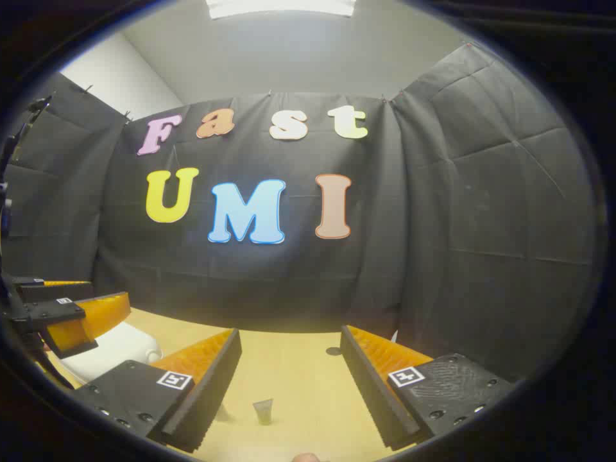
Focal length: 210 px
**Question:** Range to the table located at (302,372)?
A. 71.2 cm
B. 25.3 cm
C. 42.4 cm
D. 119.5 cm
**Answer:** C

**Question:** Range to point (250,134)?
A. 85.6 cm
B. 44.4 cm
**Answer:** A

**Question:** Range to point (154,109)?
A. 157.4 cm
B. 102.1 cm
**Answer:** B

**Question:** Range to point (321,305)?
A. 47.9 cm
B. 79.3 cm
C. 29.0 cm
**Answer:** B

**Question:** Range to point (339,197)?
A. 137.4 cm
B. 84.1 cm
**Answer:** B

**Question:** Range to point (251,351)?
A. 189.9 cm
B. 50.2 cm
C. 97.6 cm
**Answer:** B

